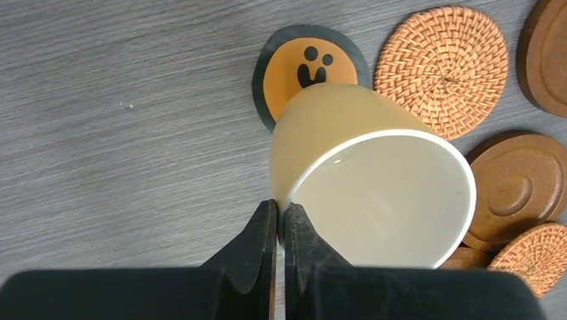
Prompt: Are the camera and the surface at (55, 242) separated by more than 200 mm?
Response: yes

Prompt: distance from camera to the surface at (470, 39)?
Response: The surface at (470, 39) sits about 251 mm away.

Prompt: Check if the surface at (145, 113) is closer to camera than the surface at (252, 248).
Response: no

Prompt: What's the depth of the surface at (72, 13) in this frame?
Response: The depth is 222 mm.

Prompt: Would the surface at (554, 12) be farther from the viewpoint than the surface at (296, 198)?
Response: yes

